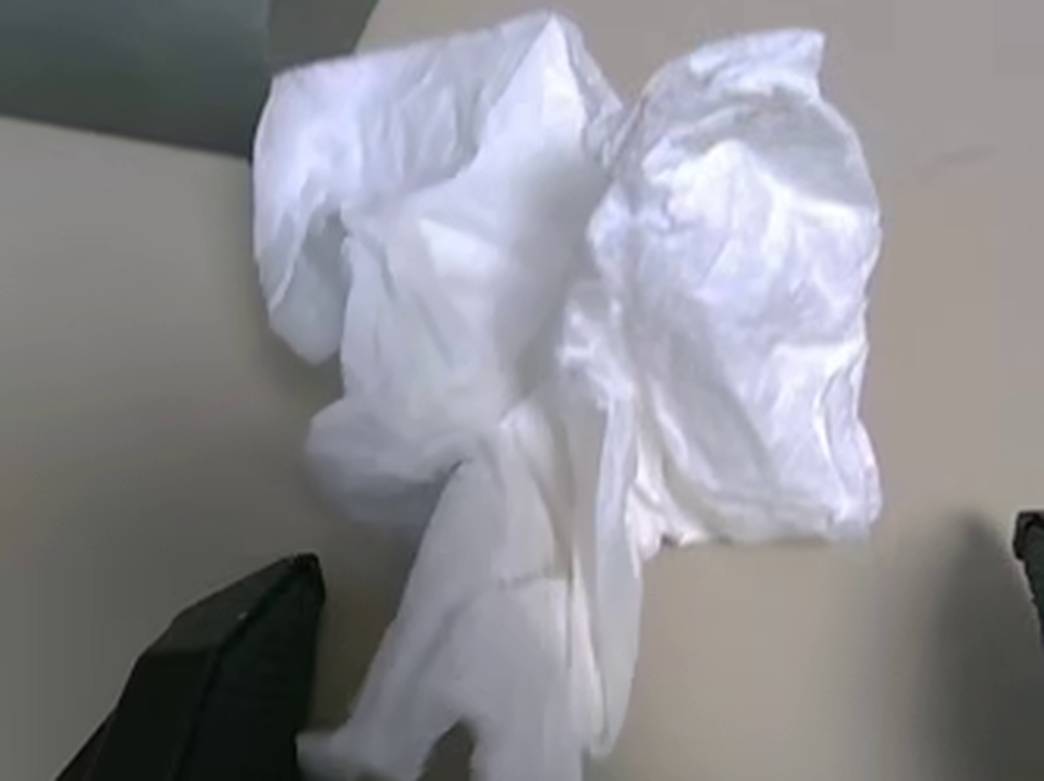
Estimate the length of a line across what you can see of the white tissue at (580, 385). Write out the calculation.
True span ≈ 6.8 cm
Opposite edges: (548, 13), (612, 741)
Span in the image = √((612 − 548)² + (741 − 13)²) = 731 px
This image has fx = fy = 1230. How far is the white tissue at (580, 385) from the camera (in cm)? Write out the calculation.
Distance = focal length × true span ÷ span in the image = 1230 × 6.8 ÷ 731 = 11.4 cm
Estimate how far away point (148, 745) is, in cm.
8.9
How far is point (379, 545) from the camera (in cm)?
12.5
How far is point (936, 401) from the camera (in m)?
0.135
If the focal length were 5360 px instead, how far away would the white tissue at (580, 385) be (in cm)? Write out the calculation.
Distance = focal length × true span ÷ span in the image = 5360 × 6.8 ÷ 731 = 49.9 cm
